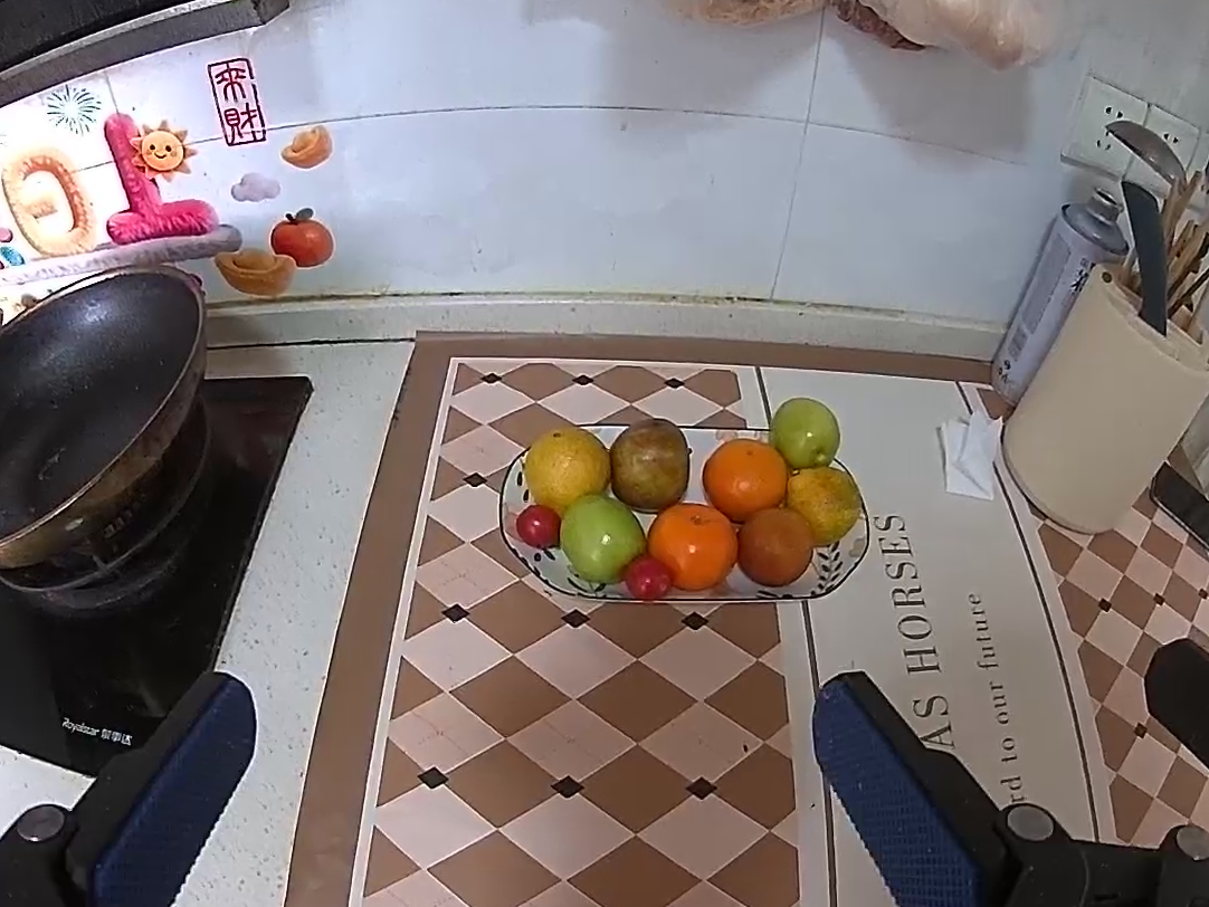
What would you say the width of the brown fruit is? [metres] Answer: 0.056 metres.
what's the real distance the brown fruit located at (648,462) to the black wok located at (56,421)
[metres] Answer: 0.517 metres.
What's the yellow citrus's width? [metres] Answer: 0.061 metres.
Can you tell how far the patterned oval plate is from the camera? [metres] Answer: 0.461 metres.
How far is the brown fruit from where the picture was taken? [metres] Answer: 0.466 metres.
